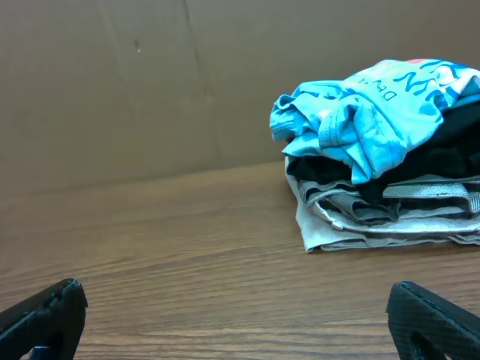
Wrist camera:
- To push the light blue tee near (374, 105) toward the gripper, which side of it should your hand go on, left or right, as seen from the camera?
- Right
- After a top-bottom mirror of this image, would the light blue tee near (374, 105) sit in the left or right half?
- Right
